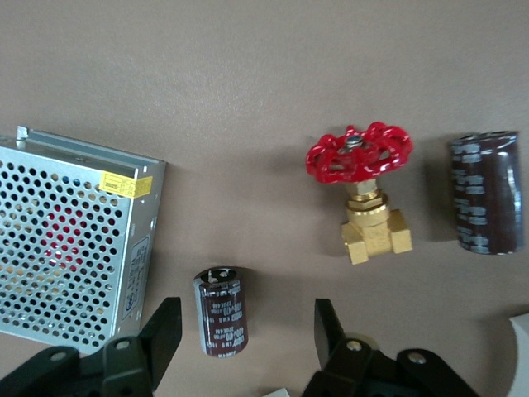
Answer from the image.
Prompt: A person faces the camera. To push the larger capacitor near (x=486, y=191) toward the smaller capacitor near (x=221, y=311), which way should they slide it, their left or right? Return JSON.
Response: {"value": "right"}

Prompt: In a frame centered on the larger capacitor near (x=486, y=191) with image x pointing right, is the x coordinate of the smaller capacitor near (x=221, y=311) negative or positive? Return JSON.
Response: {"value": "negative"}

